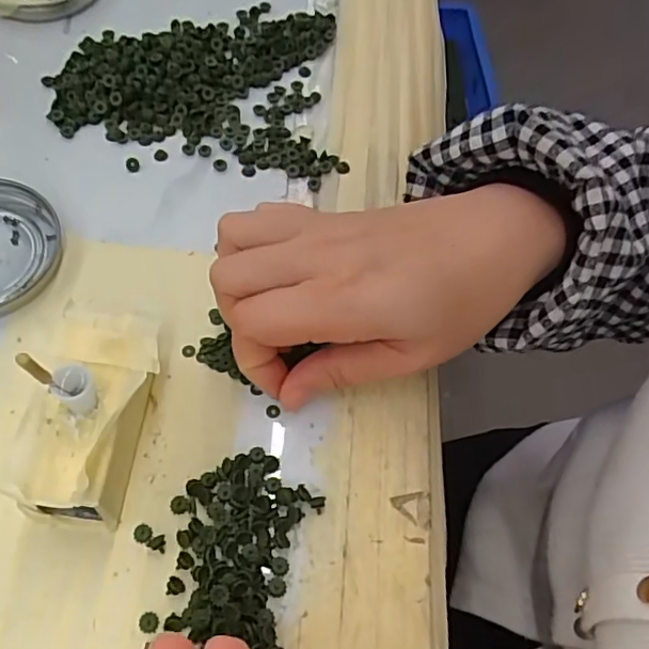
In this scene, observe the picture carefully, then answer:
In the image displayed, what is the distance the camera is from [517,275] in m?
0.248

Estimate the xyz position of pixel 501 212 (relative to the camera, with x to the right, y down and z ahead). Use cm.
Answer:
(6.8, -4.1, 25.3)

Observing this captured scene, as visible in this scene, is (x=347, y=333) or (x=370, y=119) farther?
(x=370, y=119)

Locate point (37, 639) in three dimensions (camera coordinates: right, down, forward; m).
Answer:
(-0.105, 0.115, 0.204)

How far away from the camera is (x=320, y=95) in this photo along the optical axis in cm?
37.3

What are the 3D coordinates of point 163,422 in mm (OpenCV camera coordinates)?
(-69, 43, 254)

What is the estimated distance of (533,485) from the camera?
1.209ft

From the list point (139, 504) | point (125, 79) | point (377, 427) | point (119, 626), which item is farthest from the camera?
point (125, 79)

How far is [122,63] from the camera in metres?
0.354

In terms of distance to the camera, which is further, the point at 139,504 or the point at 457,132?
the point at 457,132

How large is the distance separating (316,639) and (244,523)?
0.051 m

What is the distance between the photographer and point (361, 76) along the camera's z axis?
1.270 ft

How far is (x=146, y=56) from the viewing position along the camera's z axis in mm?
357

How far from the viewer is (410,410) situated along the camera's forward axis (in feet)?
0.886

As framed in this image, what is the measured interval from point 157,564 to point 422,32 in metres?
0.355

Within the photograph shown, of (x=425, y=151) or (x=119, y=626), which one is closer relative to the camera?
(x=119, y=626)

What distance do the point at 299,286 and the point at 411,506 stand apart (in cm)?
9.9

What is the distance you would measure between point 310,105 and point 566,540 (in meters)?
0.274

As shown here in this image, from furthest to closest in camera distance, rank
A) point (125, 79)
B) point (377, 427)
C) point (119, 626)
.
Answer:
point (125, 79)
point (377, 427)
point (119, 626)

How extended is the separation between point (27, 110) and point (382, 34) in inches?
8.47

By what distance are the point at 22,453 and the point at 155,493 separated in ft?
0.175

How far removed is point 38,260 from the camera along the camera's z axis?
0.293 meters

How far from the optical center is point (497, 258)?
24.4cm
